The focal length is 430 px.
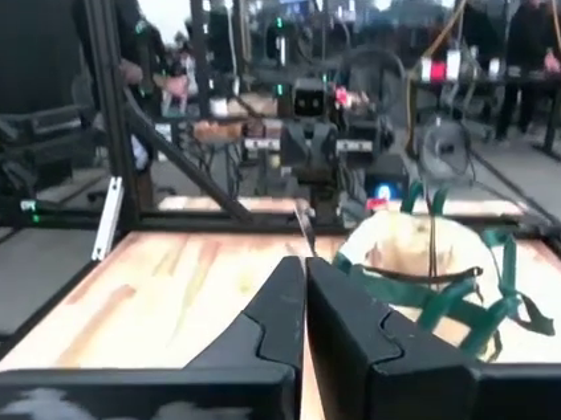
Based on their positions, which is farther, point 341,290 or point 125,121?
point 125,121

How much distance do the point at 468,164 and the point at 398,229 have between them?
349.8 centimetres

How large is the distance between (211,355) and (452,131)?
369.6 cm

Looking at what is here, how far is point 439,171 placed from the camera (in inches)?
134.45

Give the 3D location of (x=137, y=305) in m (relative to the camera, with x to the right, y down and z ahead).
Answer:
(-0.194, 0.129, 0.578)

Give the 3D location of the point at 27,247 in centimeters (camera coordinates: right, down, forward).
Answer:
(-155.6, 22.8, 259.6)

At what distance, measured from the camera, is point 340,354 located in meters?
0.08

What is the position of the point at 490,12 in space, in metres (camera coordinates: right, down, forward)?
(1.914, -1.806, 3.946)

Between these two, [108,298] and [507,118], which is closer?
[108,298]

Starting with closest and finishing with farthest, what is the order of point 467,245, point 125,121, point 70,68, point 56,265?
point 467,245
point 125,121
point 56,265
point 70,68

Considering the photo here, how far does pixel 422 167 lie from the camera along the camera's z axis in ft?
11.18

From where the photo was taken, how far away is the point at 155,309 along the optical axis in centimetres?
56.8

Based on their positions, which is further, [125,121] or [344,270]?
[125,121]

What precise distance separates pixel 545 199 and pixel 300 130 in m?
3.13

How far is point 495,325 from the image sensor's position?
314mm

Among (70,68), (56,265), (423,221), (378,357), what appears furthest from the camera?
(70,68)

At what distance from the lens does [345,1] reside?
3.94m

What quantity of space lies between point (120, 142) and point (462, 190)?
3.06 meters

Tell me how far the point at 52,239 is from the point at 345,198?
2.48 metres

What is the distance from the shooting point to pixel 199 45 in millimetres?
1969

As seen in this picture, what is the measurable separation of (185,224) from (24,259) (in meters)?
2.12

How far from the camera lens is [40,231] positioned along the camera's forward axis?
2810 millimetres

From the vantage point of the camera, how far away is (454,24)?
3.97 meters
